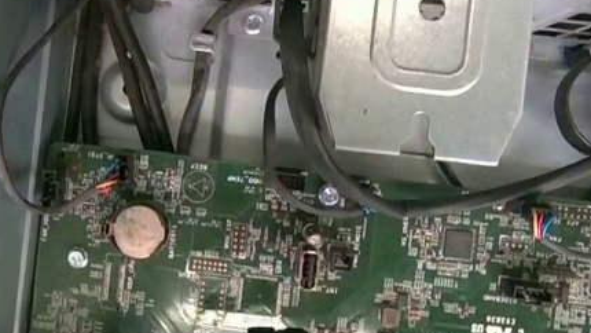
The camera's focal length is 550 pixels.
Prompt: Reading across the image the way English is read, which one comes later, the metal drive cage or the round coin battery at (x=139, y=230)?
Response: the metal drive cage

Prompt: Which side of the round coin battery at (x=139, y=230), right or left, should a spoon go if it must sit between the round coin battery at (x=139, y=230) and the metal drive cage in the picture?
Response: right

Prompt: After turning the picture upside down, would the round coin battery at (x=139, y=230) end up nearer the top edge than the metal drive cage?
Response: yes

